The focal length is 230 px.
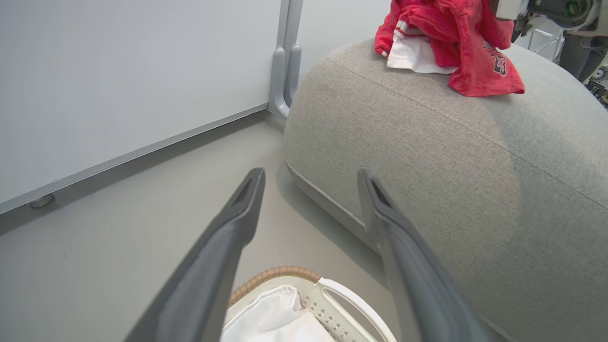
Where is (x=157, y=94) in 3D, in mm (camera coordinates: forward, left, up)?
(439, 285, 133)

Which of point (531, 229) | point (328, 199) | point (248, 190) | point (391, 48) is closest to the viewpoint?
point (248, 190)

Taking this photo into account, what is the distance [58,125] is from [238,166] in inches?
13.40

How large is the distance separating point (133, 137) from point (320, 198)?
15.37 inches

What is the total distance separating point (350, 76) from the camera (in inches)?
13.47

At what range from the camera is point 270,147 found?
0.671 metres

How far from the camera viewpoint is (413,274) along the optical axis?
62 mm

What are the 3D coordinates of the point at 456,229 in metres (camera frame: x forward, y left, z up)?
(0.293, -0.195, -0.087)

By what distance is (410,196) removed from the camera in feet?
1.036

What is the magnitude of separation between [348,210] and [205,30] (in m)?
0.436

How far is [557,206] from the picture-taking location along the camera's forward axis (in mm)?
235

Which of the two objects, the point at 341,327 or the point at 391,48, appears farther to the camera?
the point at 391,48

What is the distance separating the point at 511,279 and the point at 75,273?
63.0 centimetres

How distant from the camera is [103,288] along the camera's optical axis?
0.344 meters

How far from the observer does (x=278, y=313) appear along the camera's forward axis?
0.303 metres

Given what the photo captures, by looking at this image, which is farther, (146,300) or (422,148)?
(146,300)

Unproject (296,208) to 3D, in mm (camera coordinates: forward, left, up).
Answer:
(535, 20, -106)

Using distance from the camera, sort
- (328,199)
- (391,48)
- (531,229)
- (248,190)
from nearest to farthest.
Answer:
(248,190) < (531,229) < (391,48) < (328,199)

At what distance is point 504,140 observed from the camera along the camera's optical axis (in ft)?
0.862

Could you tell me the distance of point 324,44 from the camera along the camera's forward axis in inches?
29.69

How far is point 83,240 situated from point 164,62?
349mm

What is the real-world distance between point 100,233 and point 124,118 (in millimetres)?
214

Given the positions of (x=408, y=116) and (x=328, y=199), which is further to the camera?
(x=328, y=199)
